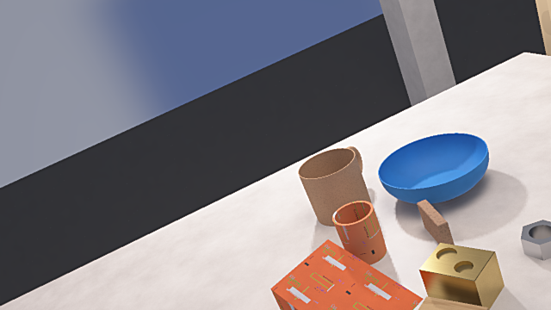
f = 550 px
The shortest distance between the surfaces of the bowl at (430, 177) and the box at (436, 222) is 1.4 centimeters.
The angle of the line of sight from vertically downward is 69 deg.
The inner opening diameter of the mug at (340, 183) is 8.4 centimeters.
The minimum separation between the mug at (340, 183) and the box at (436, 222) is 10.4 centimeters.
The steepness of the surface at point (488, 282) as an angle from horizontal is 90 deg.
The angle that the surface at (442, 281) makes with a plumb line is 0 deg.
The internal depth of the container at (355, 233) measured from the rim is 6.1 centimeters.
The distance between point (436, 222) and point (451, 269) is 9.5 centimeters.
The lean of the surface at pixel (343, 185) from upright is 1 deg.
